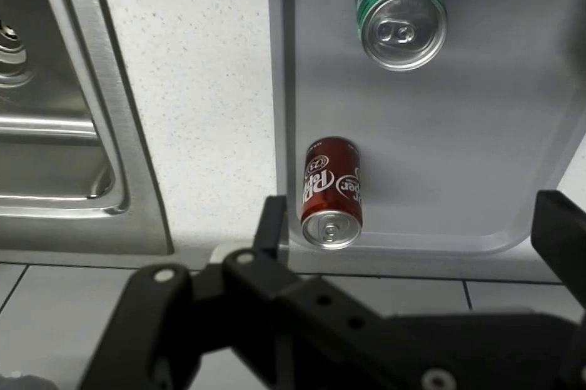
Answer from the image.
[request] With the gripper opened to 7.9 centimeters, will the red can at (331, 183) fit between the fingers? Return JSON.
[reply] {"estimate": true}
[request] How long is the red can at (331, 183) physically, in cm? Return JSON.
[reply] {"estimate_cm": 11.4}
[request] Distance, the red can at (331, 183) to the green can at (399, 9), in cm? Return JSON.
[reply] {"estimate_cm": 18.5}
